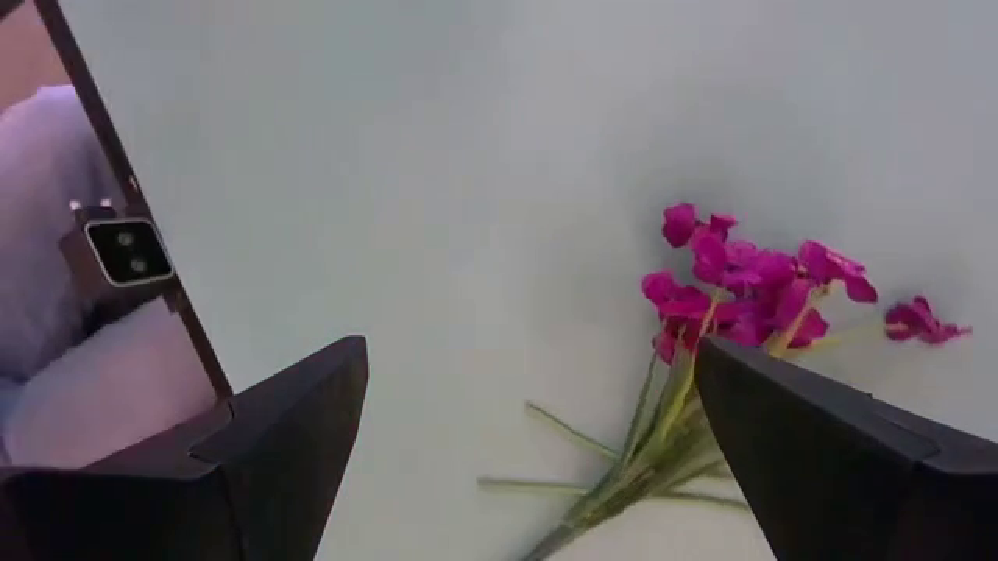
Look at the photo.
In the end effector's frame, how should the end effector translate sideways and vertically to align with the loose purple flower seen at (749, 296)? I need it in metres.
To center the loose purple flower seen at (749, 296) on the tool axis, the gripper moves 0.10 m to the right and 0.03 m down.
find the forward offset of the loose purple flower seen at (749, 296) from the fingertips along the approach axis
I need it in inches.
About 5 in.
